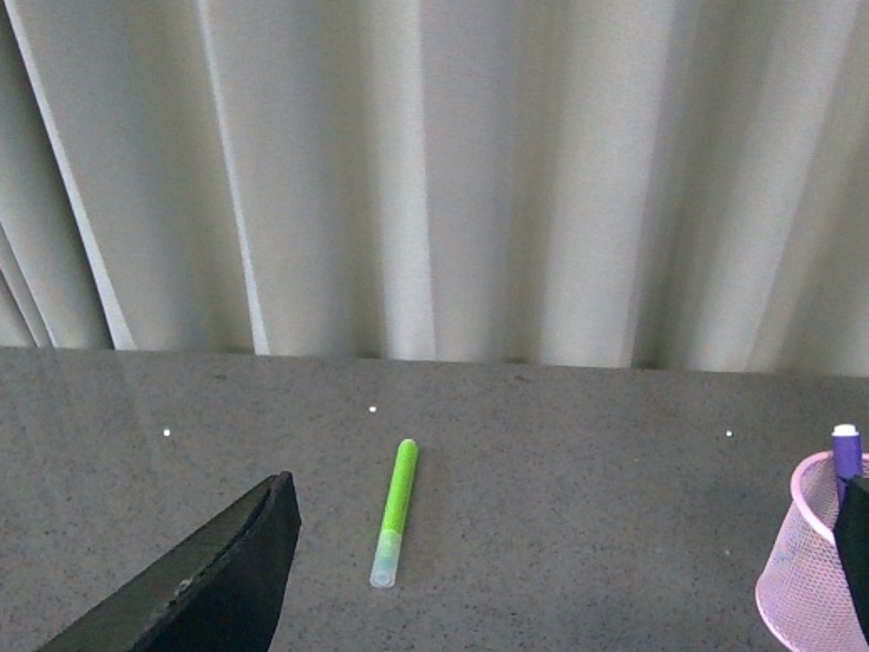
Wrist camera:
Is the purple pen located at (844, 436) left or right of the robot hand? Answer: Confirmed: right.
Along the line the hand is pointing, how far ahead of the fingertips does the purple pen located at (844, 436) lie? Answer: 0.239 m forward.
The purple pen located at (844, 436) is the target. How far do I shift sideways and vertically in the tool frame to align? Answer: Move 0.194 m right and 0.164 m down.
